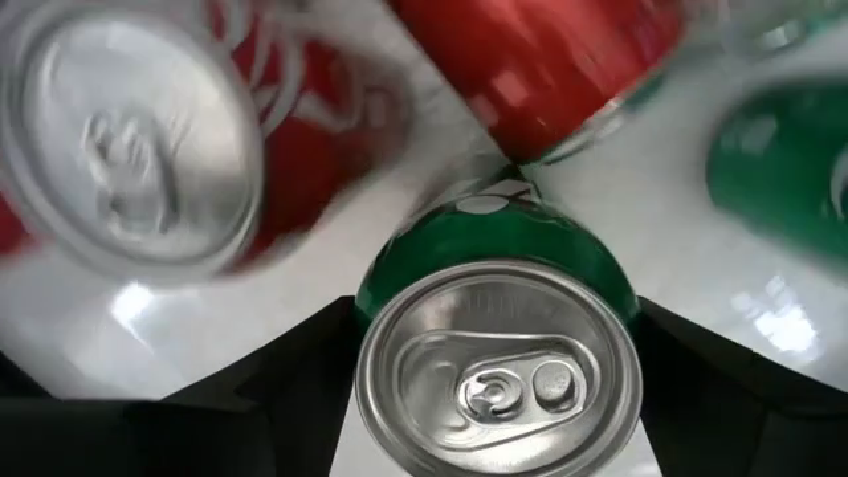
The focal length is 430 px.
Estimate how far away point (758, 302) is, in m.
0.195
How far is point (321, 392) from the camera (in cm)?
7.5
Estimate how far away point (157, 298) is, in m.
0.240
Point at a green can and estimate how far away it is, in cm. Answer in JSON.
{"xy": [778, 153], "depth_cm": 12.8}
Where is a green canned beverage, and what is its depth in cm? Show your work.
Pixel: (498, 375)
Edges: (365, 323), (626, 323)
Span in the image = 626 - 365 = 261 px
Real span ≈ 4.8 cm
Depth = focal length * real span / span in the image = 430 * 4.8 / 261 = 7.9 cm
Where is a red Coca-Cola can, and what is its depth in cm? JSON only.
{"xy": [546, 61], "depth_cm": 11.6}
